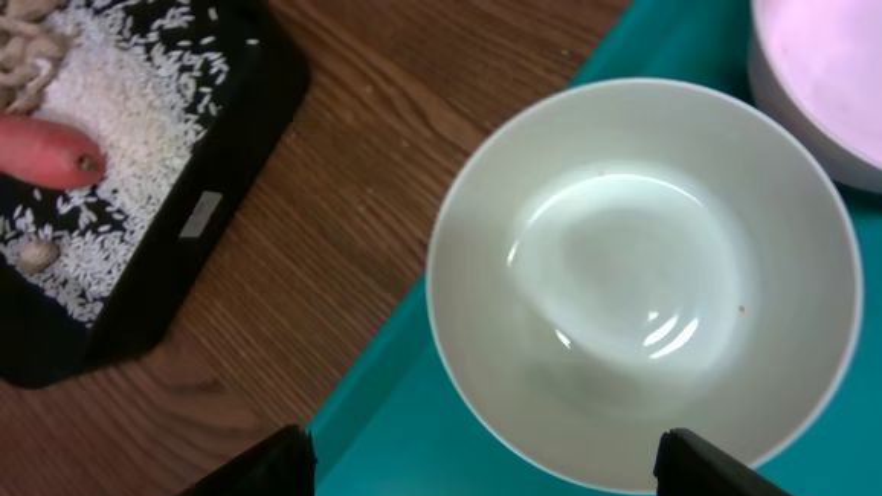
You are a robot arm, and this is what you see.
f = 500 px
Would panning the wrist camera slightly right bring the black tray at <55, 348> nearer the image centre?
no
If the carrot gets towed away from the middle of the image, which side goes last, right or left?
right
